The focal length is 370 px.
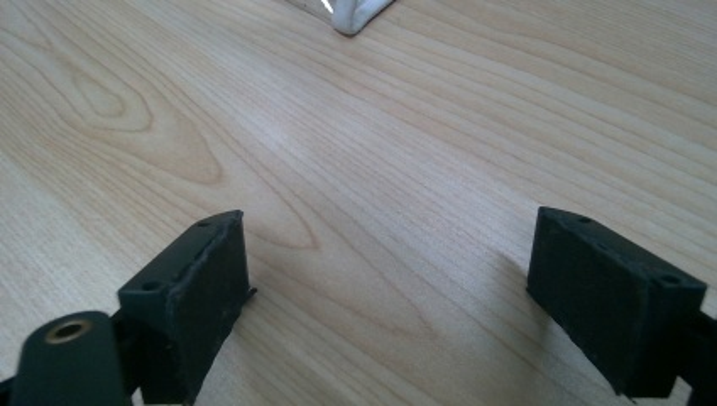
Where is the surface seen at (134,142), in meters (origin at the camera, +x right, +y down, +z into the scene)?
(-0.078, -0.021, 0.127)

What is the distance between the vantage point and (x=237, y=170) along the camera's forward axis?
122 mm

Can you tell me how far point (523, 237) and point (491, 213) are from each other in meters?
0.012

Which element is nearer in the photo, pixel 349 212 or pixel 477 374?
pixel 477 374

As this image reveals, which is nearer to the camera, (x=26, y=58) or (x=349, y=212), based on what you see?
(x=349, y=212)

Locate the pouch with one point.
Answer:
[354, 16]

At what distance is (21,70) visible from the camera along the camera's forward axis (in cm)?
14.4

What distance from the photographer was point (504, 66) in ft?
0.479

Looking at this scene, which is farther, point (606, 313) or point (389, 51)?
point (389, 51)

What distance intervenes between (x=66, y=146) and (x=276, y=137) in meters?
0.072

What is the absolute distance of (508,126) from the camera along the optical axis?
132 mm

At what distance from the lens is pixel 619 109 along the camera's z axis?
0.135 meters

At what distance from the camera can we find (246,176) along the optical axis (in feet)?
0.397

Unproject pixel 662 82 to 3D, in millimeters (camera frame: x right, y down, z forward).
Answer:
(118, -47, 142)

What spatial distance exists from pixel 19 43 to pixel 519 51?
0.677ft

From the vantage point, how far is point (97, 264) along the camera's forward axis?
0.106 m

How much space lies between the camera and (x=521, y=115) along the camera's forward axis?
13.4cm
